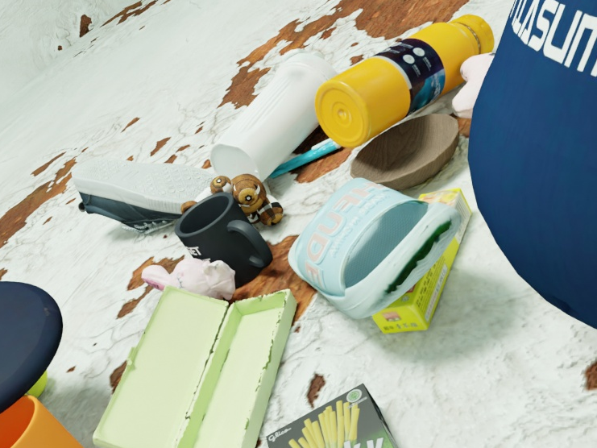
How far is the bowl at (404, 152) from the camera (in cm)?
75.3
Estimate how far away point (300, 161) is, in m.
0.908
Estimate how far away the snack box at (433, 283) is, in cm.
61.3
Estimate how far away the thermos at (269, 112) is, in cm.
92.8
